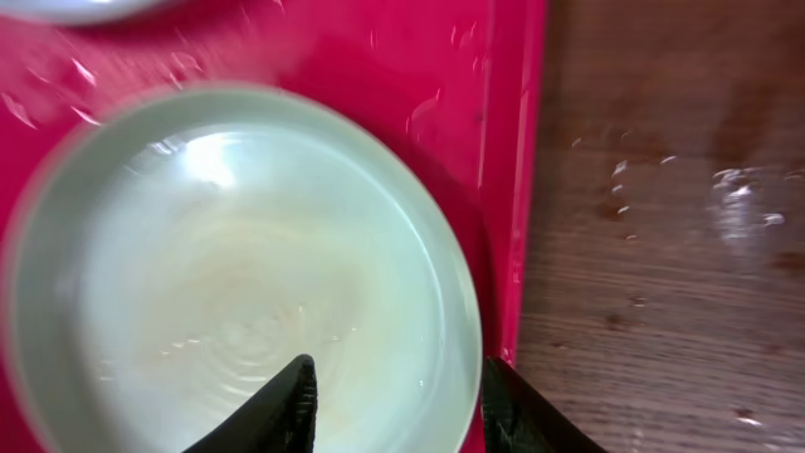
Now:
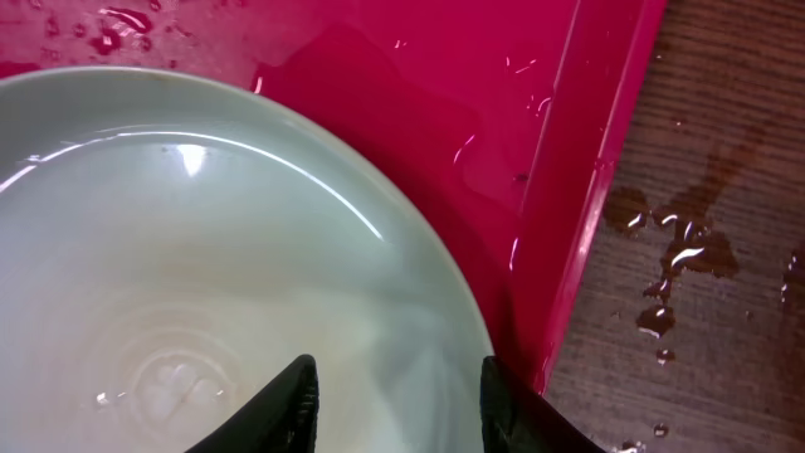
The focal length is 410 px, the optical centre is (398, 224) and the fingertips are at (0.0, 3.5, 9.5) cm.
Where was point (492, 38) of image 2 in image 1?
[437, 17]
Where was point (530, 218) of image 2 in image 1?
[489, 151]
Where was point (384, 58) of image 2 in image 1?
[364, 50]
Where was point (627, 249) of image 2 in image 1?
[573, 158]
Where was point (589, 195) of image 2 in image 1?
[527, 119]
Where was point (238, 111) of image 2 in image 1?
[273, 110]
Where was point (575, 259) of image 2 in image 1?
[521, 172]
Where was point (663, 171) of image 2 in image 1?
[589, 93]
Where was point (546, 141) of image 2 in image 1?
[491, 88]
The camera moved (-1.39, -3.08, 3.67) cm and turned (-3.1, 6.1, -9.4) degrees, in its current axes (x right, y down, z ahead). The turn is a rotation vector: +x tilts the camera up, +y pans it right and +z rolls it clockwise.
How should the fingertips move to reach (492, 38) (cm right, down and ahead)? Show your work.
In image 1: (437, 17)
Lens distortion: small
With the camera's turn undone = (437, 17) rotated by (3.1, -6.1, 9.4) degrees = (430, -4)
Disparity in x = 430 - 492 = -62 px
Pixels from centre = 430 - 398 = 32 px
Depth = (focal length * move right - pixels from centre * move ahead) / disparity = (410 * (-1.39) - 32 * 3.67) / (-62) = (-569.9 - 117.44) / (-62) = -687.34 / (-62) = 11.1 cm
Right of the camera = (x - centre x) * depth / focal length = (492 - 398) * 11.1 / 410 = 2.5 cm
Down from the camera = (y - centre y) * depth / focal length = (38 - 224) * 11.1 / 410 = -5.0 cm
From the fingertips = (right, down, depth) - fingertips = (2.5, -5.0, 11.1) - (0.0, 3.5, 9.5) = (2.5, -8.5, 1.6) cm
If I closed now, would that point be between the fingertips? no
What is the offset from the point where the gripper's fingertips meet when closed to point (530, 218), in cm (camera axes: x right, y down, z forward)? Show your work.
In image 1: (489, 151)
Lens distortion: small
With the camera's turn undone = (489, 151) rotated by (3.1, -6.1, 9.4) degrees = (457, 142)
Disparity in y = 142 - 218 = -76 px
Pixels from centre = 142 - 224 = -82 px
Depth = (focal length * move down - pixels from centre * move ahead) / disparity = (410 * (-3.08) - (-82) * 3.67) / (-76) = (-1262.8 - (-300.94)) / (-76) = -961.86 / (-76) = 12.7 cm
Right of the camera = (x - centre x) * depth / focal length = (530 - 398) * 12.7 / 410 = 4.1 cm
Down from the camera = (y - centre y) * depth / focal length = (218 - 224) * 12.7 / 410 = -0.2 cm
From the fingertips = (right, down, depth) - fingertips = (4.1, -0.2, 12.7) - (0.0, 3.5, 9.5) = (4.1, -3.7, 3.2) cm
If I closed now, would that point be between the fingertips? no
